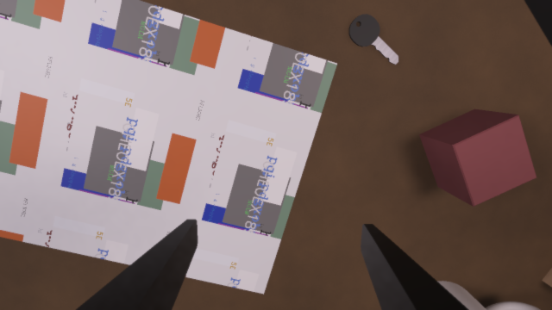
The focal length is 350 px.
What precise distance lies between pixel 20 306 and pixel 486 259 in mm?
417

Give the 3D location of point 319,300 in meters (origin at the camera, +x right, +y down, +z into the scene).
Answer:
(0.040, 0.133, 0.325)

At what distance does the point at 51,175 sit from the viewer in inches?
11.06

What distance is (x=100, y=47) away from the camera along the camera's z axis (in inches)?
10.41

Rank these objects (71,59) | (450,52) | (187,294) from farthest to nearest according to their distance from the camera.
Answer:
1. (187,294)
2. (450,52)
3. (71,59)

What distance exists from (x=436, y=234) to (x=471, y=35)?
0.566 feet

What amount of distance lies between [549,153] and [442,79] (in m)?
0.123

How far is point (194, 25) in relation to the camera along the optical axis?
26.7cm

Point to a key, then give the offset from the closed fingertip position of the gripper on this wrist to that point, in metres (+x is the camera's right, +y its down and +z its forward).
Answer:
(370,36), offset (0.073, -0.120, 0.154)

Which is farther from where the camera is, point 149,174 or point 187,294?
point 187,294

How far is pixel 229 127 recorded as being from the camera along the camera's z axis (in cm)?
28.5

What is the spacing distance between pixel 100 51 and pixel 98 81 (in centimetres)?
2.2

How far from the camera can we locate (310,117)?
0.288 metres

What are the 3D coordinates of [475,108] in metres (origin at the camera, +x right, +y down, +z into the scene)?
(0.169, -0.039, 0.299)

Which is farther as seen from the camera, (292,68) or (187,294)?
(187,294)

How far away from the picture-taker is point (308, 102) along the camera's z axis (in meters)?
0.286

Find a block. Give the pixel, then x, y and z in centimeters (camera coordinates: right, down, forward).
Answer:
[479,155], at (14.5, 0.0, 25.3)

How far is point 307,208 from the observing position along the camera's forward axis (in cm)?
30.5

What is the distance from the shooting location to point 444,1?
278 millimetres
